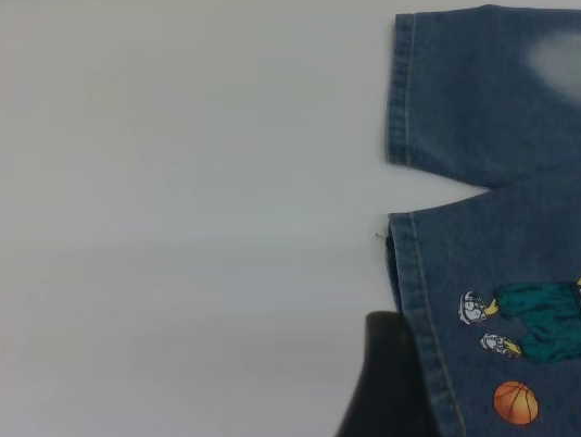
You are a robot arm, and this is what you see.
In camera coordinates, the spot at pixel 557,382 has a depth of 417 mm.
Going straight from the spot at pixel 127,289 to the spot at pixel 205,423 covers 112 mm.
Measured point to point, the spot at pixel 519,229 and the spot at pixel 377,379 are 415 mm apart.
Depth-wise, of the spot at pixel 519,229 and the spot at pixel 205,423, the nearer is the spot at pixel 205,423.
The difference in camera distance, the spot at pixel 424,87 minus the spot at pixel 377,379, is 488 mm.
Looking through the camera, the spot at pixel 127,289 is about 463 mm away.
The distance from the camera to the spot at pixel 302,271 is 471 mm.
